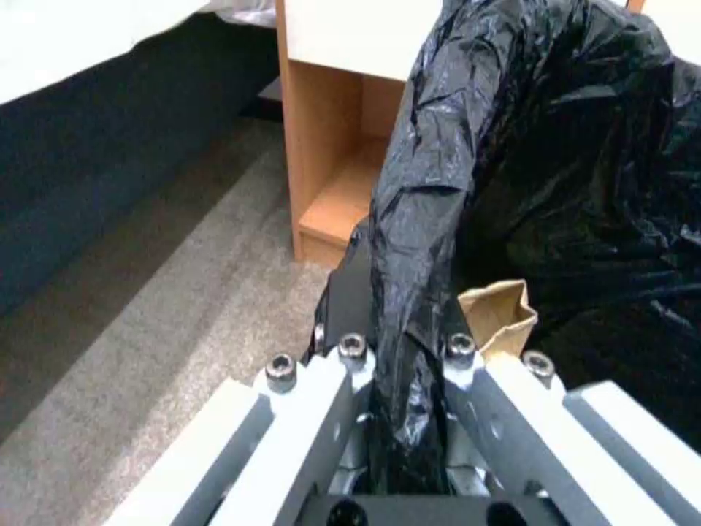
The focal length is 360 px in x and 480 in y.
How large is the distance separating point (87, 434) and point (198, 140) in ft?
1.109

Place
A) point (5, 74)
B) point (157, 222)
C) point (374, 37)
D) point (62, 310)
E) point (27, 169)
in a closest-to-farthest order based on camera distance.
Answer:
point (5, 74), point (27, 169), point (374, 37), point (62, 310), point (157, 222)

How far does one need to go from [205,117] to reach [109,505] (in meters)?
0.406

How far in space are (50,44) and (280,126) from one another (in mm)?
758

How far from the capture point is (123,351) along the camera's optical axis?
0.541m

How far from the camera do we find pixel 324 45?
1.591 ft

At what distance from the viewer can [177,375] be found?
0.519m

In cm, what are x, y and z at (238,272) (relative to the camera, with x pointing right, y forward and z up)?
(-20.7, 64.8, -0.6)

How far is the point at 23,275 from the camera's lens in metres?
0.342

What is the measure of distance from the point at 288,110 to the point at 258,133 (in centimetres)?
47.0

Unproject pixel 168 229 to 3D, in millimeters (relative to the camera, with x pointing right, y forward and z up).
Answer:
(-372, 716, 59)

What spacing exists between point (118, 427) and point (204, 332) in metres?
0.147

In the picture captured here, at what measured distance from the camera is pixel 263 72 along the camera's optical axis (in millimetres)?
659

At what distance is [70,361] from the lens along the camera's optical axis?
20.78 inches

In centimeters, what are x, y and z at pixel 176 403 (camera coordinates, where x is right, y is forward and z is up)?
(-24.5, 49.3, -14.1)

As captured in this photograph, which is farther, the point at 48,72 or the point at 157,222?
the point at 157,222

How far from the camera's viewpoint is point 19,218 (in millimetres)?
325

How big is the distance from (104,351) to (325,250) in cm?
36.8

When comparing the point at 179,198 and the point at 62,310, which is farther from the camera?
the point at 179,198

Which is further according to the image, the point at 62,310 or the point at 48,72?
the point at 62,310

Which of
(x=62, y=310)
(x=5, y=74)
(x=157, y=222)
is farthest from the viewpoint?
(x=157, y=222)

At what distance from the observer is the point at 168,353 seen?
1.776 ft

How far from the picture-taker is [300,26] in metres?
0.482
